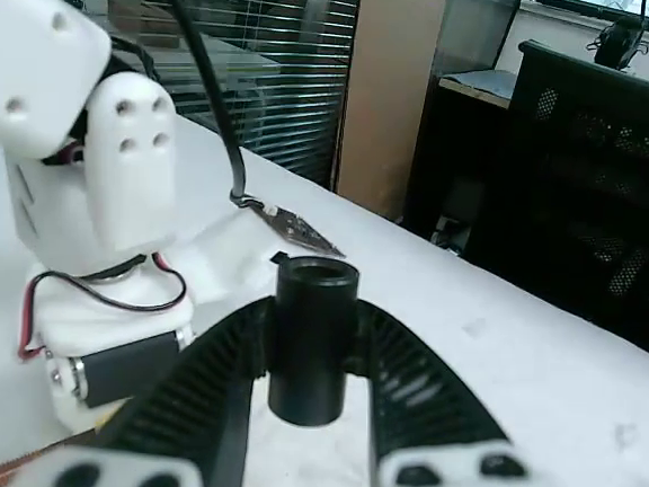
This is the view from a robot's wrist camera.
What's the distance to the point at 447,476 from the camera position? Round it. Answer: around 8 cm
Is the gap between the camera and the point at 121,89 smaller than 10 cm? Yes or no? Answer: no
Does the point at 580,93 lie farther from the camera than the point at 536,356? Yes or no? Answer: yes
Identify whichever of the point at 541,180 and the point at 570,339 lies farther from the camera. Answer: the point at 541,180
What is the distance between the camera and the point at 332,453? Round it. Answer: around 27 cm
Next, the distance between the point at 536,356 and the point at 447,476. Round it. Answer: around 35 cm
